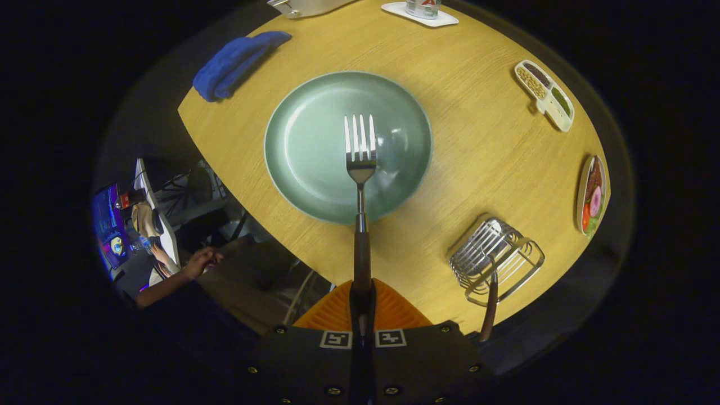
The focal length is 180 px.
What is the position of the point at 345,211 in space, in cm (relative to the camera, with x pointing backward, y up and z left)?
(-23.3, -0.3, 2.5)

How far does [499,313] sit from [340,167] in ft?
1.69

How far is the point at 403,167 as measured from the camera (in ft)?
0.71

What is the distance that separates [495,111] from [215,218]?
55.89 inches

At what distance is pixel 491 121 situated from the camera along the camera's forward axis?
186mm

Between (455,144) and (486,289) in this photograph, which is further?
(486,289)

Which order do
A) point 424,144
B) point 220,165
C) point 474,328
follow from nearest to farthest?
point 424,144, point 220,165, point 474,328

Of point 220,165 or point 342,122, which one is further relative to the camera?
point 220,165

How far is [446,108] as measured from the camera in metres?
0.19

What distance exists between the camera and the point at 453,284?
277 millimetres

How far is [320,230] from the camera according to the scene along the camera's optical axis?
266 millimetres

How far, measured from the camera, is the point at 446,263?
26.4cm

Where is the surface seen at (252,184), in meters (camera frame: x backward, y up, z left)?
(-0.257, 0.047, 0.181)

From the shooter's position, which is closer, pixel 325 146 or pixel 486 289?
pixel 325 146

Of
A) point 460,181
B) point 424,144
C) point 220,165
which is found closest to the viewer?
point 424,144

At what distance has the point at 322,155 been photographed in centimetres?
22.4

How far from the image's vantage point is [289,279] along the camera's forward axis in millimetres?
382

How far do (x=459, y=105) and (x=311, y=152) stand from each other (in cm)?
21.6

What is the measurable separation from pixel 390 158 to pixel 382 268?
0.19 meters

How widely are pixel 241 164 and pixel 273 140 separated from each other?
9.9cm

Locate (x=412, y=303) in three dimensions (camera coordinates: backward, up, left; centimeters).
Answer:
(-29.8, -20.2, -9.1)

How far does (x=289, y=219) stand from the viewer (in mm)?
267

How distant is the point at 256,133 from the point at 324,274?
288 mm
